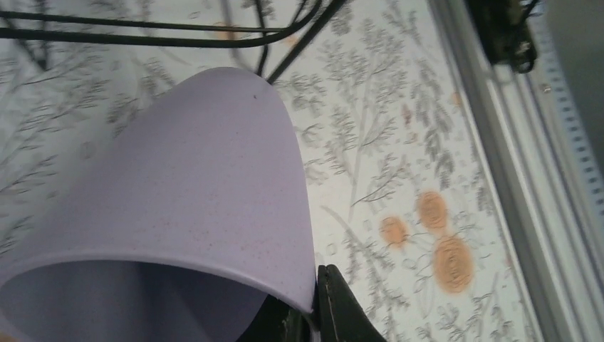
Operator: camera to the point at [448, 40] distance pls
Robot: 27.5 cm
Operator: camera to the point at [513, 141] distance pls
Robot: 27.6 cm
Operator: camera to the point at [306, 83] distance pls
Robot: 20.4 cm
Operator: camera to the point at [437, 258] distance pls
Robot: 21.6 cm
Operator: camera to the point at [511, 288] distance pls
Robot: 23.9 cm
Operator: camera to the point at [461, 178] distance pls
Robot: 24.3 cm
